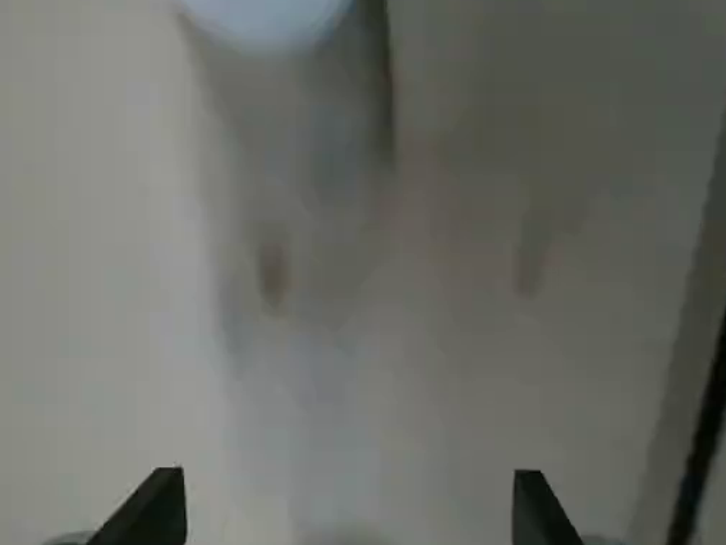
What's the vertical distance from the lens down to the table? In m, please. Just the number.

0.212

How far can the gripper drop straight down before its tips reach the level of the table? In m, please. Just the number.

0.073

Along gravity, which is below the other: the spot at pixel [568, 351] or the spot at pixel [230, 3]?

spot at pixel [568, 351]

